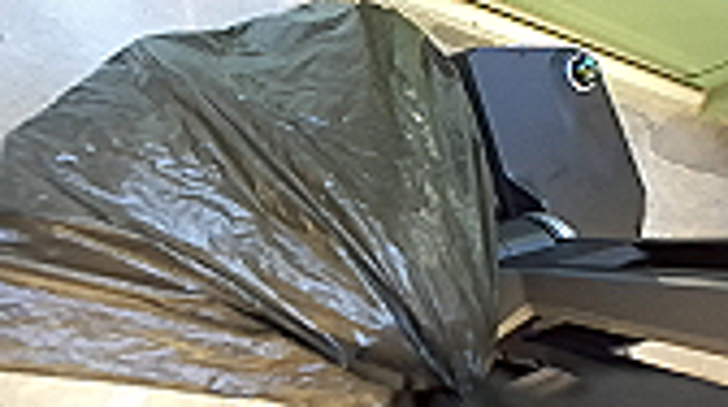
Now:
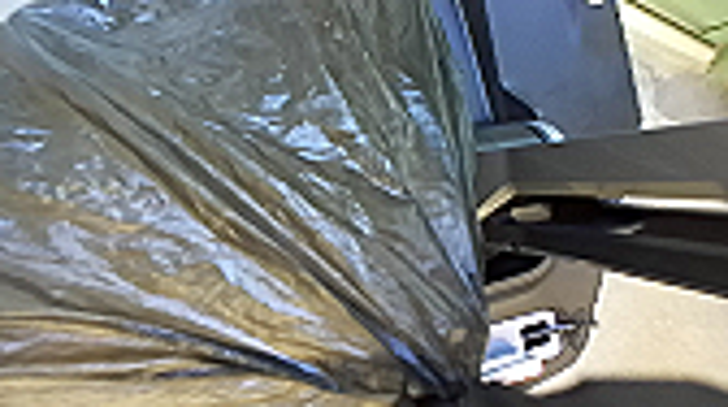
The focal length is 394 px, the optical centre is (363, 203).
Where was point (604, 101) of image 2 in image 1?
[606, 179]
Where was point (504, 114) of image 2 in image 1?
[513, 208]
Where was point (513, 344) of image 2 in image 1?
out of view
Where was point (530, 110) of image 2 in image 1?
[536, 201]
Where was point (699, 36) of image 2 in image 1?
[686, 82]
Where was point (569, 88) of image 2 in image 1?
[571, 171]
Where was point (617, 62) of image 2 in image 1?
[614, 142]
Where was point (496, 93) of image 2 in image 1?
[502, 184]
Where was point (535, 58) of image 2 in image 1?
[534, 147]
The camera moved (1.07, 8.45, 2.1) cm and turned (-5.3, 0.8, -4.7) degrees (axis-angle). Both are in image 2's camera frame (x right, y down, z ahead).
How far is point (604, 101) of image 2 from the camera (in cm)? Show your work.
Match in image 1: (606, 179)
Lens distortion: small
Without the rotation = (606, 179) rotated by (5.3, -0.8, 4.7) degrees = (603, 162)
Shift in y = 162 − 101 = 61 px
Pixels from centre = 162 − 203 = -41 px
Depth = (focal length × move down − pixels from centre × move ahead) ÷ shift = (394 × 8.45 − (-41) × 2.1) ÷ 61 = (3329.3 − (-86.1)) ÷ 61 = 3415.4 ÷ 61 = 56.0 cm
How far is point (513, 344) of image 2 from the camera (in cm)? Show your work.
Match in image 1: out of view, so can't triangulate
Depth ≈ 46.6 cm
